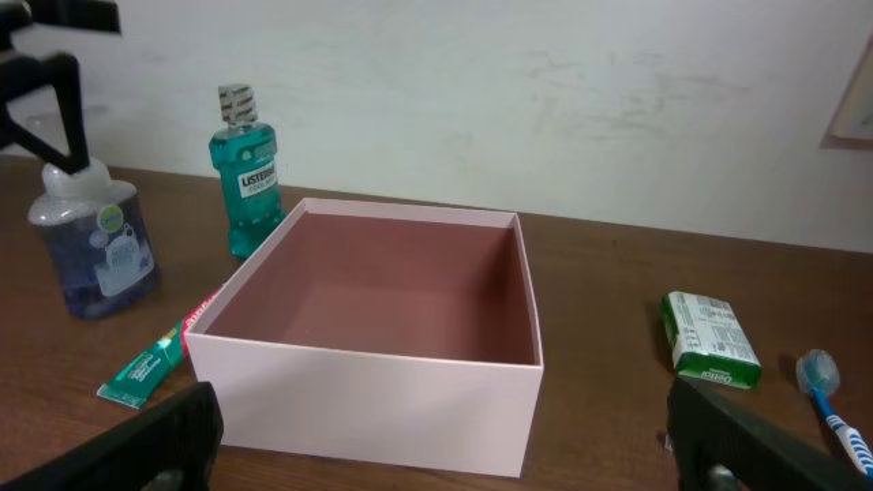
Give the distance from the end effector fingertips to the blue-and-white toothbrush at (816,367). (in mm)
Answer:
385 mm
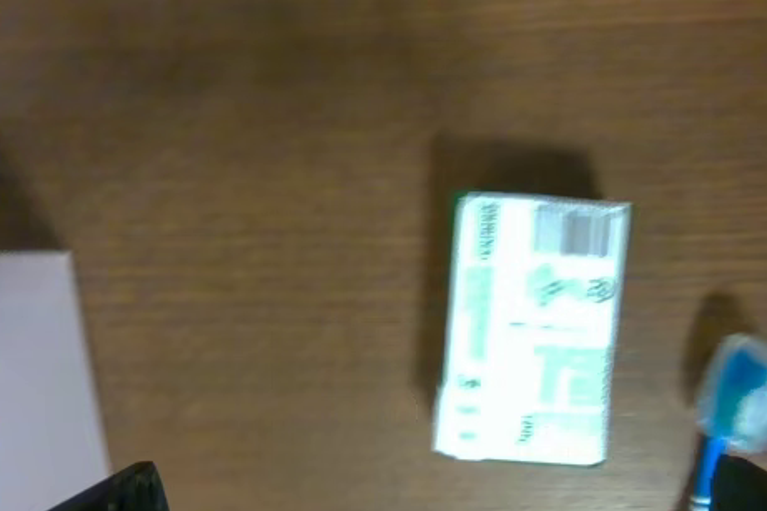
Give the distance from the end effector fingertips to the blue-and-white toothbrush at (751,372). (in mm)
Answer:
139 mm
